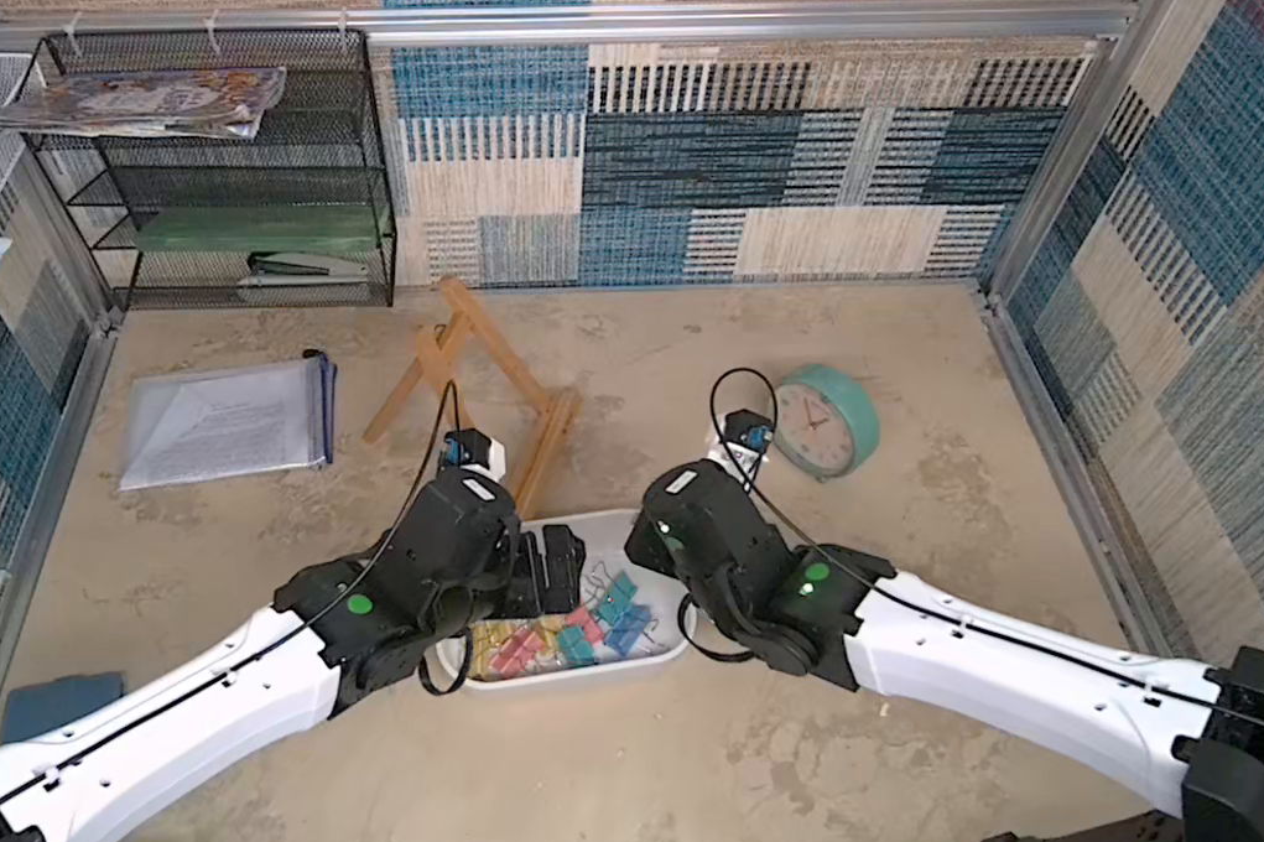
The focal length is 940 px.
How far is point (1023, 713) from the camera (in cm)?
49.7
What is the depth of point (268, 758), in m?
0.854
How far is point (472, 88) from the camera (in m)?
1.037
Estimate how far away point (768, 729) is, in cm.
87.7
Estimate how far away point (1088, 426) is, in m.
1.096
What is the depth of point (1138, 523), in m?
1.010
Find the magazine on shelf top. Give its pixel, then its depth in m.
(229, 103), 0.884 m
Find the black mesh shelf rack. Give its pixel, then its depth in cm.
(170, 218), 111.6 cm
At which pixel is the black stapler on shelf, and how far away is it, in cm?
(269, 264), 112.9 cm
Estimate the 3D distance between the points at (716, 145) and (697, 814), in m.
0.718
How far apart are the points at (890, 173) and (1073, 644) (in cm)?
76.3
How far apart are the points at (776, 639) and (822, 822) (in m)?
0.341
